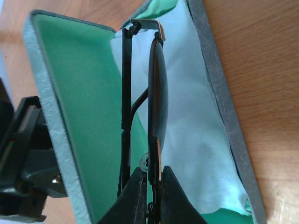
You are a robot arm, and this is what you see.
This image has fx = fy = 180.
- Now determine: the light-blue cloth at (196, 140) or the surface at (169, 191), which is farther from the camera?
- The light-blue cloth at (196, 140)
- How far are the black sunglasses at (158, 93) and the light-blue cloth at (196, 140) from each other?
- ~6.1 cm
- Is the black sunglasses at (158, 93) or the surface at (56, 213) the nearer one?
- The black sunglasses at (158, 93)
